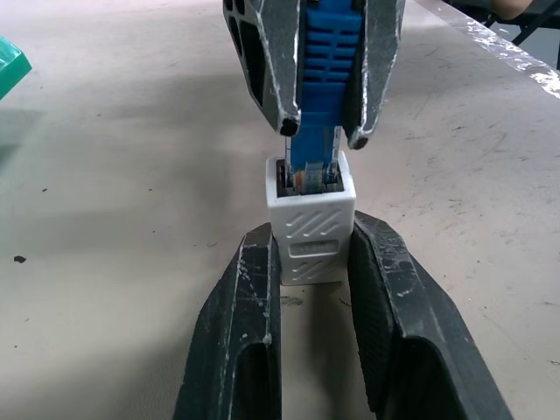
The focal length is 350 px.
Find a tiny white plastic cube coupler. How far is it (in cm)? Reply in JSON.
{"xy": [313, 223], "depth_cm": 8.2}
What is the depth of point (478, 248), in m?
0.102
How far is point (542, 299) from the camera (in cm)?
9.1
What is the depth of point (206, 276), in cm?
9.9
